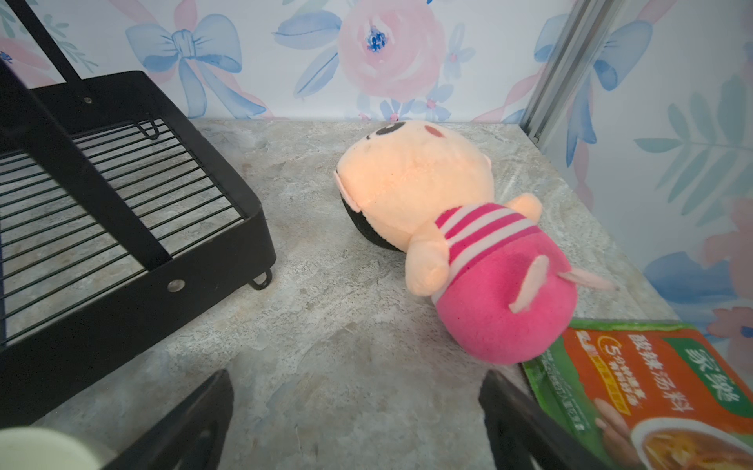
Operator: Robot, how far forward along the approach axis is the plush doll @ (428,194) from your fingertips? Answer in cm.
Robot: The axial distance from the jaws to the plush doll @ (428,194) is 10.1 centimetres.
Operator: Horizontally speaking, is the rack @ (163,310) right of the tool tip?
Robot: no
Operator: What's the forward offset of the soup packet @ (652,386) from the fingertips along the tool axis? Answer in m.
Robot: Projected onto the approach axis, the distance from the fingertips to the soup packet @ (652,386) comes to 0.047 metres.
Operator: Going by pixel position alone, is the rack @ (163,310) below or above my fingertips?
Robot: The rack @ (163,310) appears above the fingertips in the picture.
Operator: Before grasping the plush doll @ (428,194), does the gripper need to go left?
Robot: no
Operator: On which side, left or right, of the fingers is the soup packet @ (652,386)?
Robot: The soup packet @ (652,386) lies to the gripper's right.
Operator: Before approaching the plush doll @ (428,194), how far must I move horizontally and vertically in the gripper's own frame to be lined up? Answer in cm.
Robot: To line the gripper up with the plush doll @ (428,194) in its own frame, it should move 4.3 centimetres to the right and 3.4 centimetres up.
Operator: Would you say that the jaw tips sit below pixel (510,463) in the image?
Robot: No.
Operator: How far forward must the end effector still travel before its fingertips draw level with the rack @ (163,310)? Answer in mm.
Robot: The approach-axis offset between the TCP and the rack @ (163,310) is 56 millimetres.
